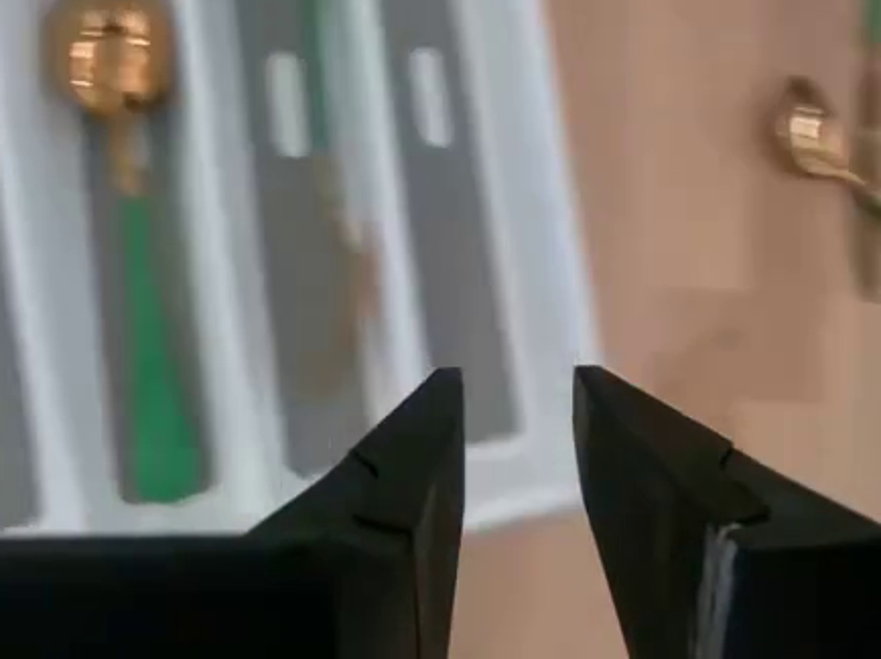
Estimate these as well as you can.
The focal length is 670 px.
Operator: Which direction, right or left, do you sweep the green handle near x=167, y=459 to get it closer to the gripper, as the camera sees it?
a: left b: right
Robot: b
Operator: Between the green handle and the image centre, which has the smaller pixel x-coordinate, the centre or the object?
a: the object b: the centre
Robot: a
